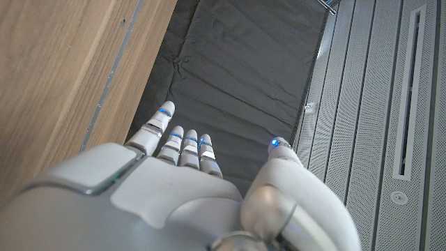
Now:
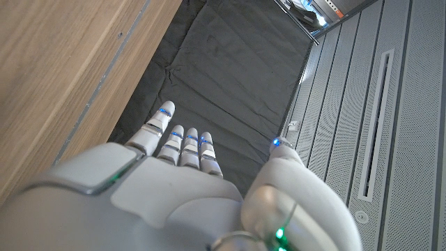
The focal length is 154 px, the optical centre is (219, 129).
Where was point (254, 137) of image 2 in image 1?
[272, 124]
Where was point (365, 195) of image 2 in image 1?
[402, 174]
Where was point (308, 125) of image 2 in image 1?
[327, 106]
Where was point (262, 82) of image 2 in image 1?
[275, 64]
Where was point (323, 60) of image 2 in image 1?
[339, 29]
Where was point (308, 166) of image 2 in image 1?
[330, 150]
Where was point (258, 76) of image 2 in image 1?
[271, 57]
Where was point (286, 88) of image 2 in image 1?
[302, 66]
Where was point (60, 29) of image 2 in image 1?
[51, 10]
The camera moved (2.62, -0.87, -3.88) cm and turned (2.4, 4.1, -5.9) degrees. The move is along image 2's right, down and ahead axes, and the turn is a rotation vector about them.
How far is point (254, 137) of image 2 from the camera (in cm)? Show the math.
Match in image 1: (272, 124)
Lens distortion: small
With the camera's turn undone = (272, 124) rotated by (-2.4, -4.1, 5.9) degrees = (260, 135)
Disparity in x = 260 - 254 = 6 px, too small to triangulate
Depth by eye ≈ 96.4 cm
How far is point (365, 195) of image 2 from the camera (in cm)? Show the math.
Match in image 1: (402, 174)
Lens distortion: small, but non-square pixels can throw off triangulation
Depth by eye ≈ 111.4 cm
